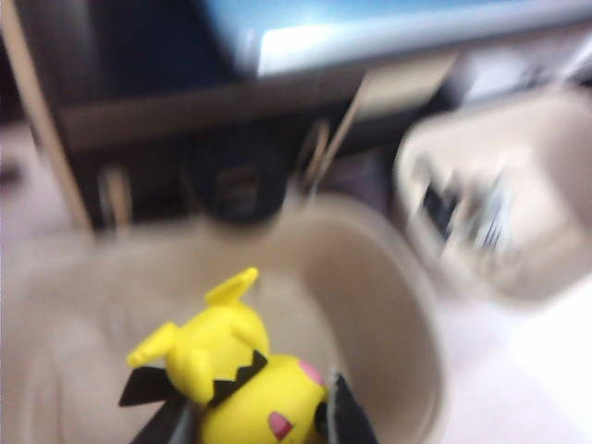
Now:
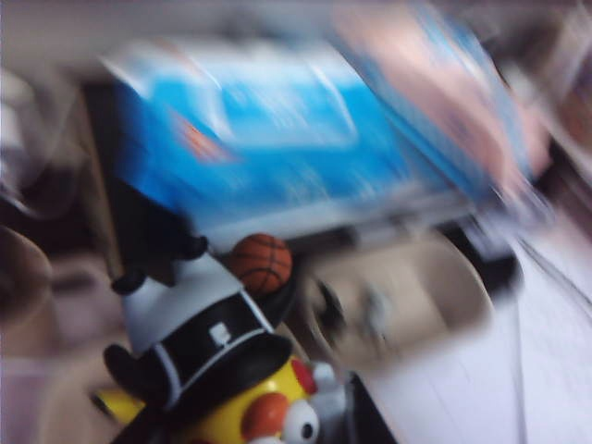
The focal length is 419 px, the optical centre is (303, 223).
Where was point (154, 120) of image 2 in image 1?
out of view
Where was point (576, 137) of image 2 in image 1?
out of view
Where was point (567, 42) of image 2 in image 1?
out of view
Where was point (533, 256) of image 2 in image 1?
out of view
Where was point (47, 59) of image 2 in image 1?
out of view
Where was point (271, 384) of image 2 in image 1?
moved
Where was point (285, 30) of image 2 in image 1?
out of view
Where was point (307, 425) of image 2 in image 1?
moved
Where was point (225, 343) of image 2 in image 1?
moved
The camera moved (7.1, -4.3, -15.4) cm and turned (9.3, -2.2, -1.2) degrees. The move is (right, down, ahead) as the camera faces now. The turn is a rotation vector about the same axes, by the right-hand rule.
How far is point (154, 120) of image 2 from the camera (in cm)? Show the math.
Same point in image 1: out of view, so can't triangulate
Depth: about 27.7 cm
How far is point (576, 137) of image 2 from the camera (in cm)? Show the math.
Same point in image 1: out of view, so can't triangulate
Depth: about 58.7 cm
